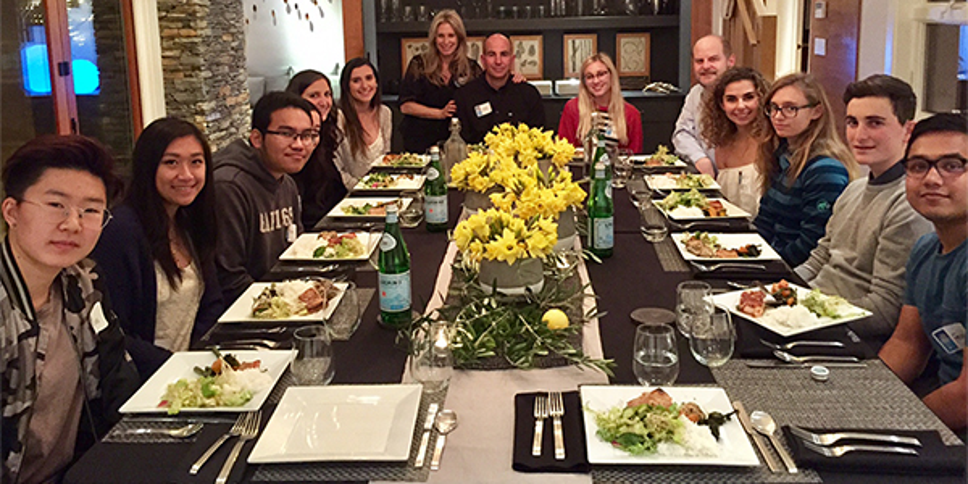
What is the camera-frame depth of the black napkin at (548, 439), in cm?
128.9
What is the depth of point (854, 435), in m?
1.256
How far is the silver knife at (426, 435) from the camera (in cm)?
132.2
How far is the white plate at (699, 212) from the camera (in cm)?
283.8
